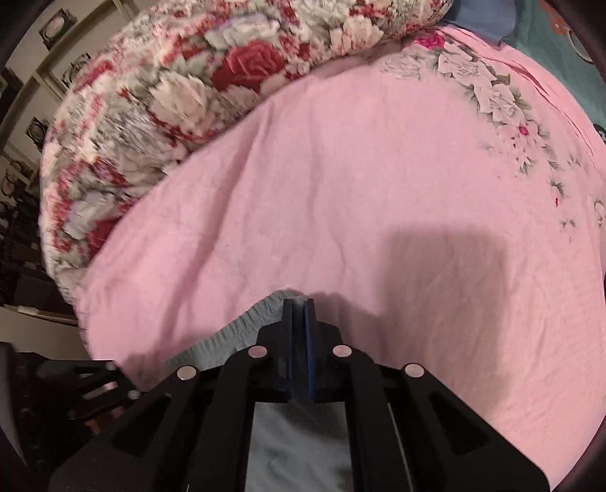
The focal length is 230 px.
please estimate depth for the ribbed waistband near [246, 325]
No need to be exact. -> 134 mm
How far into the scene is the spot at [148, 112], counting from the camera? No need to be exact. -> 157 mm
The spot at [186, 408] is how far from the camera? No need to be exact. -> 47 mm
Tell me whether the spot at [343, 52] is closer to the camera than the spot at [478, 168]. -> No
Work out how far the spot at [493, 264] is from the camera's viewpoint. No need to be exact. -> 124 mm
